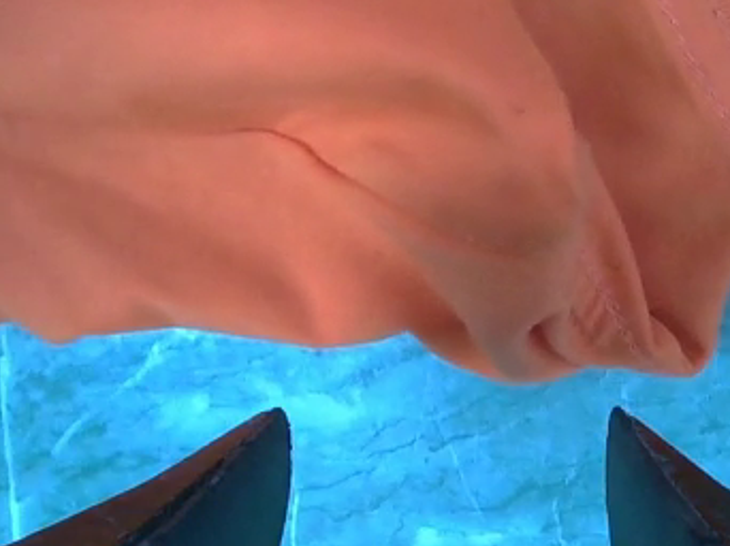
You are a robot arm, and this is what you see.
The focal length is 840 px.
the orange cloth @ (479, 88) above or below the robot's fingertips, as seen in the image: above
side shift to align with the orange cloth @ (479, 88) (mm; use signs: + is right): 6
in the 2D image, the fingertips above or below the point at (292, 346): below
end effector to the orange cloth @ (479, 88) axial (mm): 33
